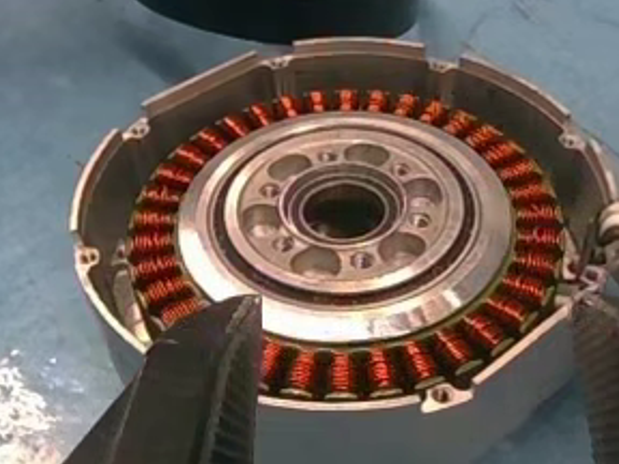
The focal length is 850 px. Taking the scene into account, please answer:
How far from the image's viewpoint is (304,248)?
150 millimetres

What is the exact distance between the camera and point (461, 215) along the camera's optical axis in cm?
15.4

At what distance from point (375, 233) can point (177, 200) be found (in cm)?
3.9

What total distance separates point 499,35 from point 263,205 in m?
0.130

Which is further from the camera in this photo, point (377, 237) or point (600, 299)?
point (377, 237)

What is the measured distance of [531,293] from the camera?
0.471ft

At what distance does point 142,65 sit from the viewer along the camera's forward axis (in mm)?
251

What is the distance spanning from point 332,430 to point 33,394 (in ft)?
0.242

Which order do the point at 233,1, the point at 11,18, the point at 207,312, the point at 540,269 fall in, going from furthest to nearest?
1. the point at 11,18
2. the point at 233,1
3. the point at 540,269
4. the point at 207,312

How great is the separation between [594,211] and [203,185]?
0.241 ft

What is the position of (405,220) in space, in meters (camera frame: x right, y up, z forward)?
(0.018, 0.002, 0.154)

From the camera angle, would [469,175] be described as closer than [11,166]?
Yes

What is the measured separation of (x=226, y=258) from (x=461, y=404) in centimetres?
5.0

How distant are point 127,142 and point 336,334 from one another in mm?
61

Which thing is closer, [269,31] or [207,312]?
[207,312]

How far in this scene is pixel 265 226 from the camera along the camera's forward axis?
158 millimetres

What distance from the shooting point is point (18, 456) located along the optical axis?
0.517 feet

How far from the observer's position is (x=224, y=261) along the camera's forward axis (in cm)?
15.0

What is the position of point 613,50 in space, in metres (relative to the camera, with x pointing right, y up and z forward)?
(0.089, 0.053, 0.246)

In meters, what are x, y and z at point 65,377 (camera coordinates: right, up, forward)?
(-0.049, -0.029, 0.171)

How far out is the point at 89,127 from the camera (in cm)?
23.0

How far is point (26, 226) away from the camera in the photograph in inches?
8.01

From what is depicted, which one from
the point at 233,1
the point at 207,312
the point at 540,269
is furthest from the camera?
the point at 233,1
